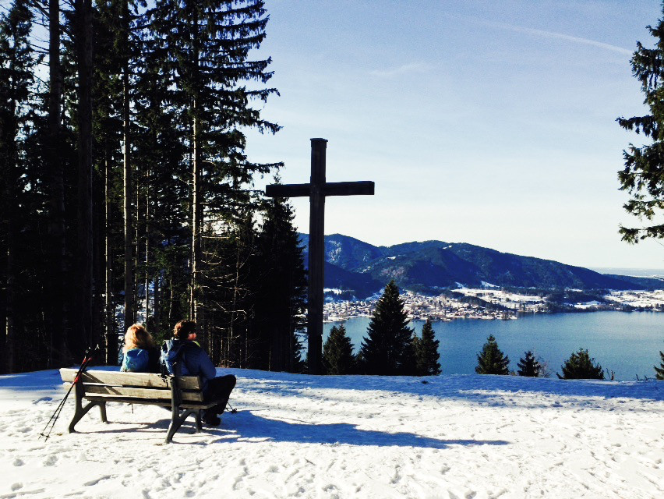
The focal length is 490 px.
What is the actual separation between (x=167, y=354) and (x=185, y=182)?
985 centimetres

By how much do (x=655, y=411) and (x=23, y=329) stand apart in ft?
60.4

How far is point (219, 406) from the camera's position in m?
6.06

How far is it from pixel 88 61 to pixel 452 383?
10.2m

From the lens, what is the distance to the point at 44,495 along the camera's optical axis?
150 inches

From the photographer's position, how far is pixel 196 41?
12.8m

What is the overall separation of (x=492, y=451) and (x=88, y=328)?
9.08 metres

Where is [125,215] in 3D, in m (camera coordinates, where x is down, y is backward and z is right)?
(-1.00, -14.52, -6.10)

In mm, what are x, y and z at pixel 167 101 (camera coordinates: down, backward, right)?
(-4072, -13539, -4523)

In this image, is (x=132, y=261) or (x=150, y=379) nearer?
(x=150, y=379)

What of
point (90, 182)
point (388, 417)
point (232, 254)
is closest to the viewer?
point (388, 417)

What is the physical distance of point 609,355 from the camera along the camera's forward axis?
7856 centimetres

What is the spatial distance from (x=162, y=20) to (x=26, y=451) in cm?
1173

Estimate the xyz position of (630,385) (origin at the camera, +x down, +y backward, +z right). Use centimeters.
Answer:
(264, -955, 580)

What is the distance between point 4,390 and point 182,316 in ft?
37.5

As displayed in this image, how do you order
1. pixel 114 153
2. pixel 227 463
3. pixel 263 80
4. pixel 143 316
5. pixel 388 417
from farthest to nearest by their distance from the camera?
pixel 143 316 > pixel 114 153 > pixel 263 80 > pixel 388 417 > pixel 227 463

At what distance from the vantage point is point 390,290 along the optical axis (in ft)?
123

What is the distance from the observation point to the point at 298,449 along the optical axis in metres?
5.19

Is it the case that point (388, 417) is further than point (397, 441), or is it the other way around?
point (388, 417)

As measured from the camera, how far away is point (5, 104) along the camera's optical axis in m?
15.1

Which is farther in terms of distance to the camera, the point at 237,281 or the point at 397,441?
the point at 237,281

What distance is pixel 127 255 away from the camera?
14.7 m

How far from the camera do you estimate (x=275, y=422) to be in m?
6.36
